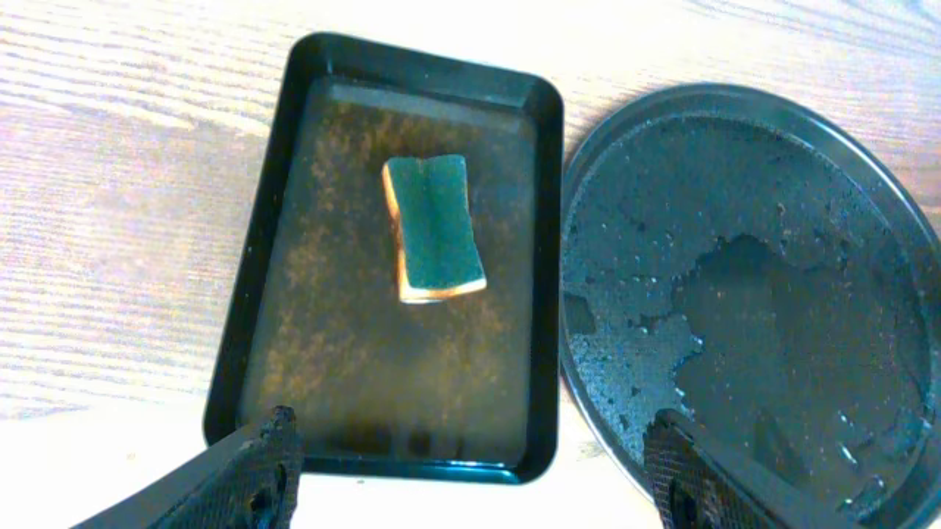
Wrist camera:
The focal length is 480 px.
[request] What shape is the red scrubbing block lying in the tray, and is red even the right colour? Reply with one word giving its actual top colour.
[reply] Green
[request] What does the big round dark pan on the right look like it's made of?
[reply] Dark-coated metal
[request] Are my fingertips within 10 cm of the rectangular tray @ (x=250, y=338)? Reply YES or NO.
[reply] NO
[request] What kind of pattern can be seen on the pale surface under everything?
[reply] Wavy wood-grain lines
